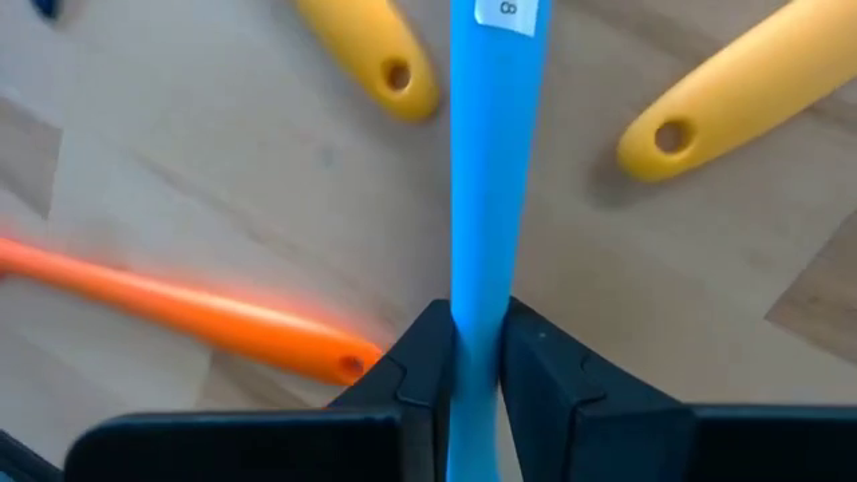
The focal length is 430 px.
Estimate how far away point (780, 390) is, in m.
0.085
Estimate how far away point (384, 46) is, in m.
0.078
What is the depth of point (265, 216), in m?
0.098
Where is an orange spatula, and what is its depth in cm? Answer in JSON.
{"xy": [275, 336], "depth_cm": 10.3}
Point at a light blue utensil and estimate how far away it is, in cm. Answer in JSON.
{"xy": [486, 153], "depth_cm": 7.3}
